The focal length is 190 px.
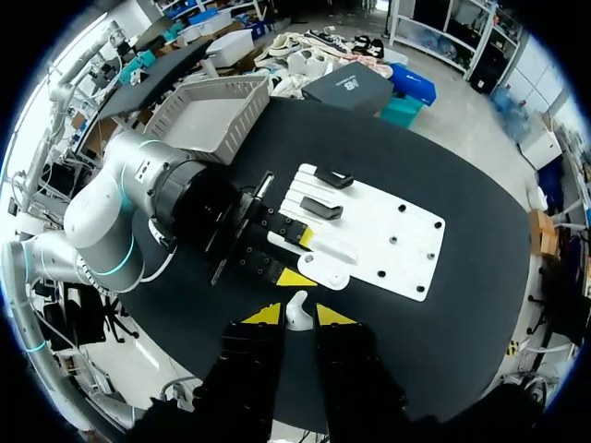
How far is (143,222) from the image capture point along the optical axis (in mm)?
395

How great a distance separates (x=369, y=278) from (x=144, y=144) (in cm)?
38.5

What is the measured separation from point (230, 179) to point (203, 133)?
19.4cm

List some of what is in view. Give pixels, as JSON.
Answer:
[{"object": "white earbud", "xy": [295, 305]}]

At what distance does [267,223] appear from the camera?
192 mm

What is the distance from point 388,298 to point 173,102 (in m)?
0.764

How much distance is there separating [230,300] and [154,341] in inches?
11.04

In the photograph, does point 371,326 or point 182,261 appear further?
point 182,261

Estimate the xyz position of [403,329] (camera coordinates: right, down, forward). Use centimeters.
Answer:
(18.2, 17.3, 27.6)

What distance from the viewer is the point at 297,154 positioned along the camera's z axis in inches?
14.50

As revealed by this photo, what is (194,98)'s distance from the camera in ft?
1.491

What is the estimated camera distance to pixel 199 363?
30.8 cm

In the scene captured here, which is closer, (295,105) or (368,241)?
(368,241)

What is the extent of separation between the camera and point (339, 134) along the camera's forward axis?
36.8 cm

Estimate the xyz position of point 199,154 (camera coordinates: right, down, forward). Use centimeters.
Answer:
(-21.2, -16.3, 34.8)

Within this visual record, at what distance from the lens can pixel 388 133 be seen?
35.5 centimetres

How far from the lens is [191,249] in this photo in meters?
0.358

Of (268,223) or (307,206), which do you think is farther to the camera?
(307,206)
